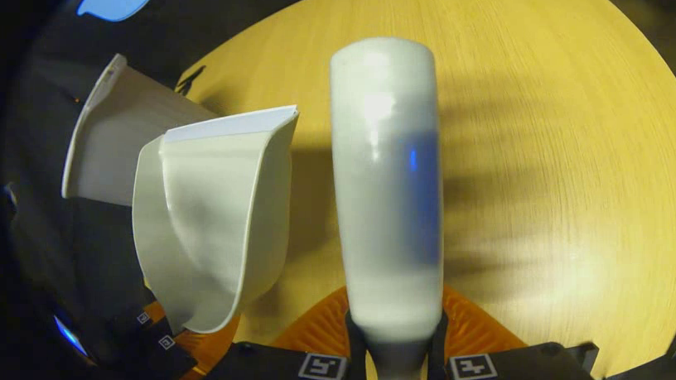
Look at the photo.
Prompt: the depth at the point at x=358, y=286?
Response: 3.6 inches

Prompt: How far into the scene is the point at x=365, y=291, counting from the camera?
Response: 3.5 inches

Prompt: How far back from the lens is the point at x=567, y=264?
Response: 5.4 inches

Prompt: Please report the distance between the lens and the point at x=401, y=175.
Response: 3.0 inches

Prompt: From this vantage point, how far off is the point at x=517, y=73?
Response: 7.2 inches

Prompt: How far away from the viewer does the point at x=370, y=146 sit?
Response: 3.1 inches

